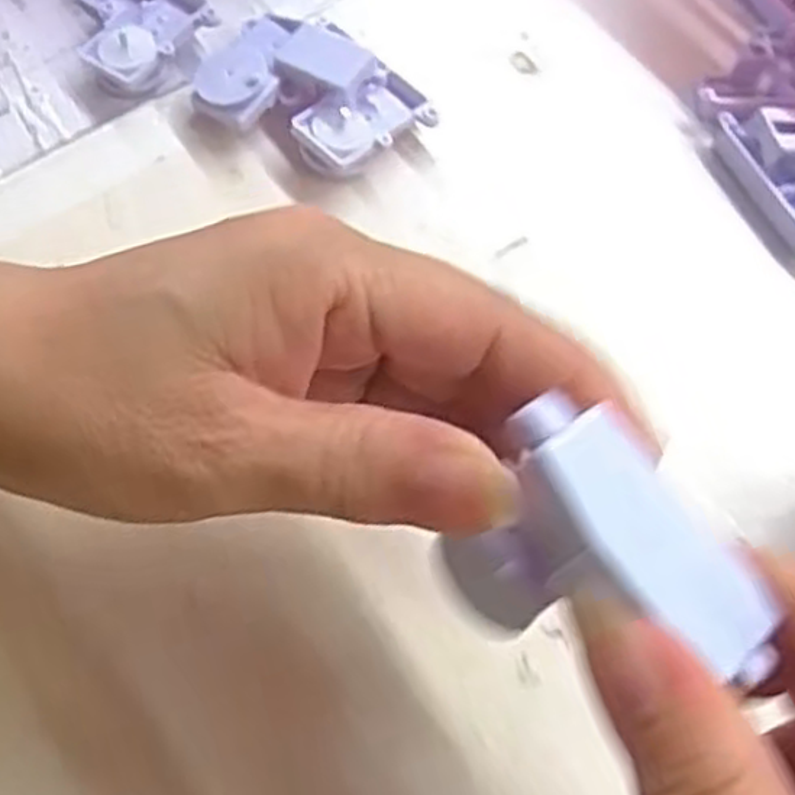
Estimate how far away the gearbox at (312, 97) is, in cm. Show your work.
Endpoints: (229, 36), (430, 125)
Actual size ≈ 6.8 cm
Size in the image = √((430 - 229)² + (125 - 36)²) = 220 px
Focal length ≈ 1010 px
Distance from the camera = focal length × actual size / size in the image = 1010 × 6.8 / 220 = 31.2 cm
